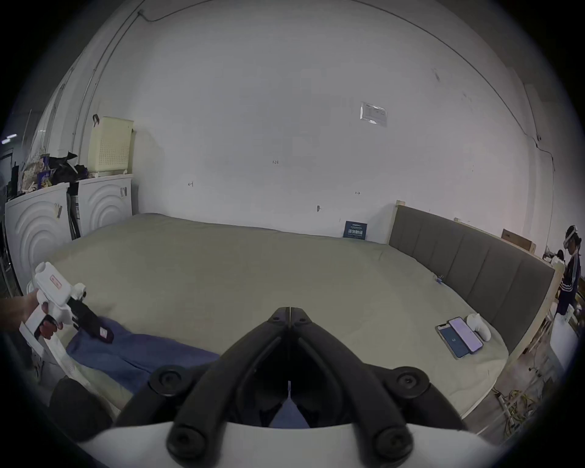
which one is more distant the point at <370, 236> or the point at <254, 321>
Format: JSON
=> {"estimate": "point at <370, 236>"}
Find the distance between the point at <391, 197> and the camera. (in inches) Format: JSON
=> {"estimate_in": 46.0}
Which object, the point at <437, 204> or the point at <169, 257>, has more distance to the camera? Format: JSON
=> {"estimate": "point at <437, 204>"}
Where along the depth axis is the point at <391, 207>, counting from the camera, in inches? Format: JSON
=> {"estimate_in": 46.8}
Give me the range from the camera to the point at <305, 253>. (in inches) Format: JSON
=> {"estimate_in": 33.0}
how far apart the point at <391, 207> and the point at <169, 257>
(in inches) Format: JSON
=> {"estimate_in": 56.2}
Measure the straight-line distance from the point at <254, 321> to the point at <305, 253>. (in inches) Format: JSON
=> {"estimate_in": 19.5}
